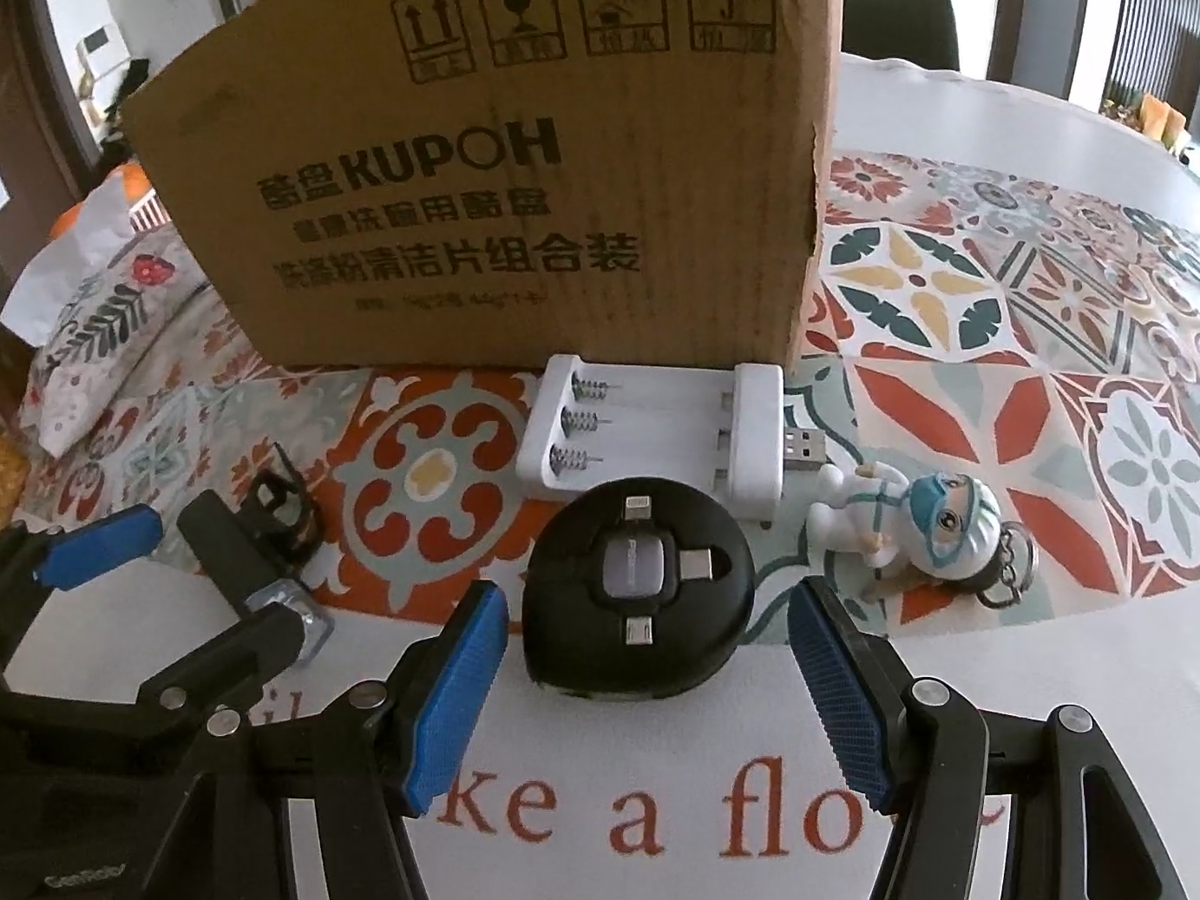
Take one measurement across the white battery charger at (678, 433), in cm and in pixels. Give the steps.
True size ~ 8.8 cm
Edges: (529, 419), (823, 448)
Size in the image = sqrt((823 - 529)**2 + (448 - 419)**2) = 295 px
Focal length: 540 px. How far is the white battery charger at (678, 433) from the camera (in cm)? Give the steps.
Distance = focal length * true size / size in the image = 540 * 8.8 / 295 = 16.1 cm
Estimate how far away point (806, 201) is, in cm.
11.2
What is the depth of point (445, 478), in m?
0.166
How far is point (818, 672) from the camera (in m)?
0.086
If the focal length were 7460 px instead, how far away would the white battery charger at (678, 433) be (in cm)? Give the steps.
Distance = focal length * true size / size in the image = 7460 * 8.8 / 295 = 222.5 cm
